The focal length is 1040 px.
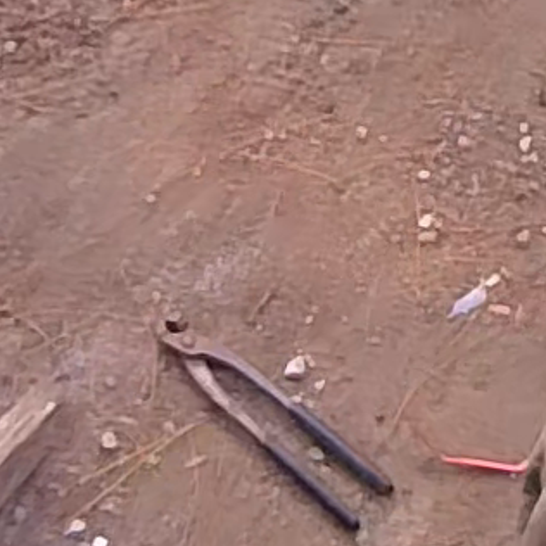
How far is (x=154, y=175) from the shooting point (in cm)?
90.1

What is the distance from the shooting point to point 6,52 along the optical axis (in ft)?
3.227

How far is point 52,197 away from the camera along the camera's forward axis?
2.976 ft

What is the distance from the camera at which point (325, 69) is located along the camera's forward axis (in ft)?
3.008

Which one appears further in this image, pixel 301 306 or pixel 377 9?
pixel 377 9

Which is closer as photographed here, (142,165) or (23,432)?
(23,432)

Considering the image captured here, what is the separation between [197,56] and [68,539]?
1.422ft

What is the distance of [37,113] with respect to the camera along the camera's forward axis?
37.22 inches

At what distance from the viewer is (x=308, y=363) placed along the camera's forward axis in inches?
32.32

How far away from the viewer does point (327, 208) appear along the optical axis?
86.9cm

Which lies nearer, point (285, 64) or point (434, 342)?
point (434, 342)

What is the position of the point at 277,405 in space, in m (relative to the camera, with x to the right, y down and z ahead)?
(0.004, 0.103, 0.805)

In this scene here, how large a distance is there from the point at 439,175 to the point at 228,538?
0.343 m

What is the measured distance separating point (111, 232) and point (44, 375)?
0.435 ft

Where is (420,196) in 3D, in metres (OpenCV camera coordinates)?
(0.124, -0.064, 0.862)

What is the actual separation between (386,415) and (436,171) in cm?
21.6

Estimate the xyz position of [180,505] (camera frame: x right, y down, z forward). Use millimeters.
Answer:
(-70, 177, 792)

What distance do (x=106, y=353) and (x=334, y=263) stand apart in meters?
0.198

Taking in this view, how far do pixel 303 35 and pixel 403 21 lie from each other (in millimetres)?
91

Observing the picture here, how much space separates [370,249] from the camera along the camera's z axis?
33.60 inches

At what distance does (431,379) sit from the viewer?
2.630 ft
